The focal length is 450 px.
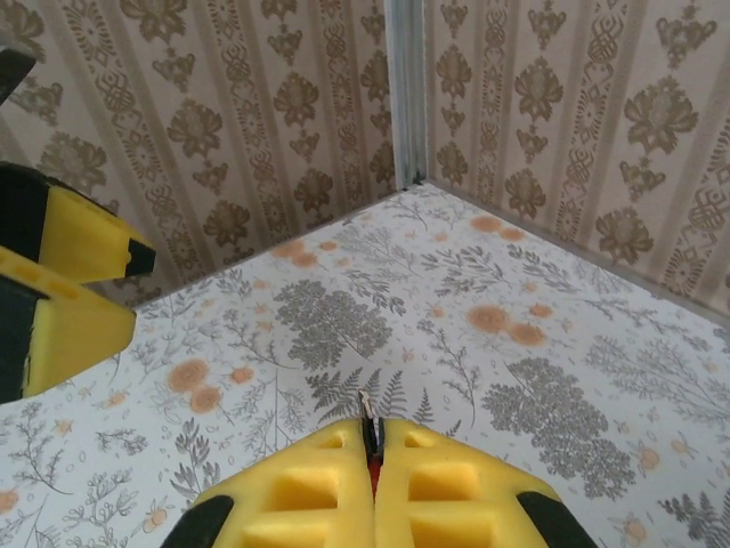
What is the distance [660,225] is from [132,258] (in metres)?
0.497

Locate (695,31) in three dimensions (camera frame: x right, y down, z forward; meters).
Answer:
(0.280, -0.207, 0.378)

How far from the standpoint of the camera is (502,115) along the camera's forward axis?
58.4cm

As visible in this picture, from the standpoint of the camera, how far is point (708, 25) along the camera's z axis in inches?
14.54

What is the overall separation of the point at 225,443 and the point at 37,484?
153 millimetres

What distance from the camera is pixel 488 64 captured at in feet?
1.863

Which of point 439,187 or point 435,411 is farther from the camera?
point 439,187

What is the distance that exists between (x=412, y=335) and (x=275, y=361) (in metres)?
0.138

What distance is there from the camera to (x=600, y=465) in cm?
32.5

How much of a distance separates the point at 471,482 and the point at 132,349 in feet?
1.599

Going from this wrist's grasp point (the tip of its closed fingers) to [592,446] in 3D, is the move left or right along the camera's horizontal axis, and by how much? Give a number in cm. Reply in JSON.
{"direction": "right", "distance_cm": 17.0}

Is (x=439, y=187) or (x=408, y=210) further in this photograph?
(x=439, y=187)

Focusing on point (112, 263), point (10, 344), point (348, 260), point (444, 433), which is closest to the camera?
point (10, 344)

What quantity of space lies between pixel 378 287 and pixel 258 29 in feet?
1.139

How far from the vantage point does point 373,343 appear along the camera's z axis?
446mm

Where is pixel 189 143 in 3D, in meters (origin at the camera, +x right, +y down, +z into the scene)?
(-0.224, -0.164, 0.556)

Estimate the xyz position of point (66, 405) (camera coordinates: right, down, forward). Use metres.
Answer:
(-0.288, 0.126, 0.420)

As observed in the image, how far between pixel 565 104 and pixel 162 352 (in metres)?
0.521

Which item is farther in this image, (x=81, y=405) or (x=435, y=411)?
(x=81, y=405)

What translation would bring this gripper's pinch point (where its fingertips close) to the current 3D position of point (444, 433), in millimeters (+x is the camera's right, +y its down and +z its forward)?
(60, 93, 265)

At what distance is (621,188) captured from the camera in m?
0.490

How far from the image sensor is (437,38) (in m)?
0.620

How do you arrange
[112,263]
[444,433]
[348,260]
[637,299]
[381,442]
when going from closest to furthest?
[381,442] < [112,263] < [444,433] < [637,299] < [348,260]

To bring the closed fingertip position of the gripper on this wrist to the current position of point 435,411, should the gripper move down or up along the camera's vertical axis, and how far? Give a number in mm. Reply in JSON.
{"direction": "down", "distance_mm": 81}

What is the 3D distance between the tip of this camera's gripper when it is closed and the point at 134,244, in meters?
0.214

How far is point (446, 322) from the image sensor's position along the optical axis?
458 millimetres

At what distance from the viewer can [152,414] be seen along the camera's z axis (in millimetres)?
403
